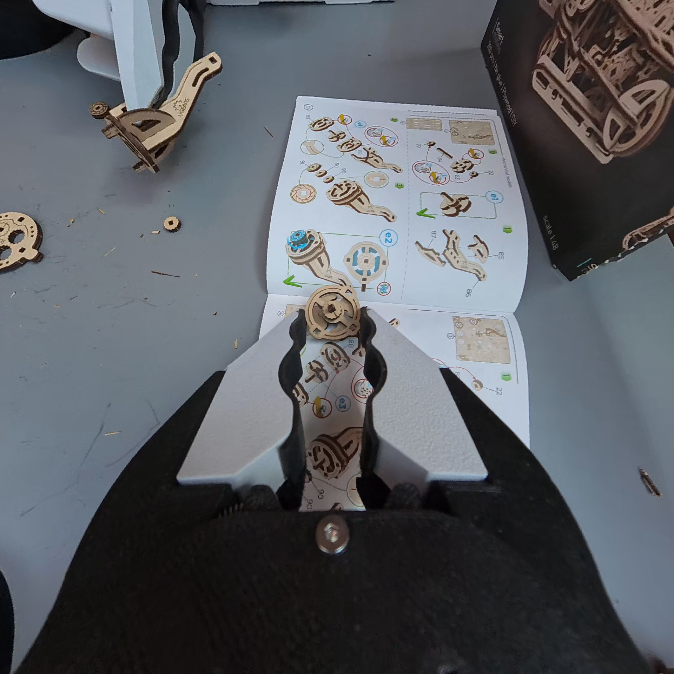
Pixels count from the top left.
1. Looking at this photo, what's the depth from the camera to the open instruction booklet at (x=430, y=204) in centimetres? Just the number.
16.2
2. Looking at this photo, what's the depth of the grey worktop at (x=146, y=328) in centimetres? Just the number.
16.0
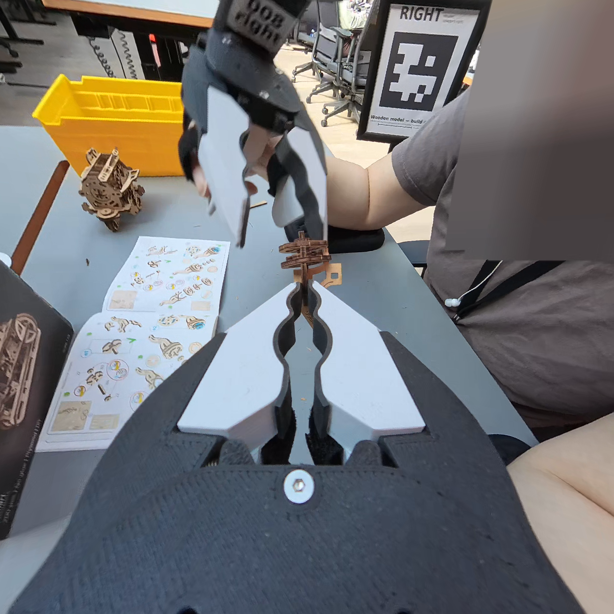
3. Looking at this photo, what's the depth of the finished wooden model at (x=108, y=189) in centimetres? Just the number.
37.4
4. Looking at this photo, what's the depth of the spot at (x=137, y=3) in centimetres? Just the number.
115.6
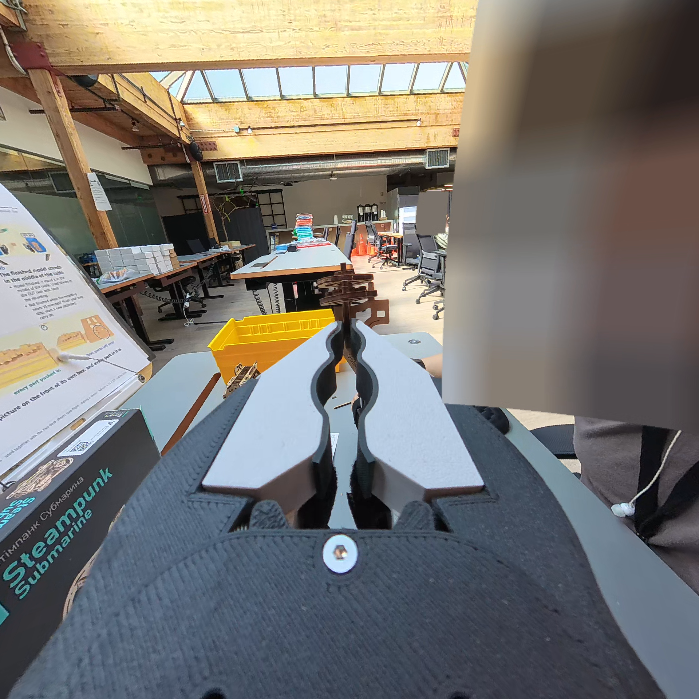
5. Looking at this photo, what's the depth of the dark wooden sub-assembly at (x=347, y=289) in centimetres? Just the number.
14.4
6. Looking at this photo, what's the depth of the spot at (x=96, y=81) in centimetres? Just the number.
368.3
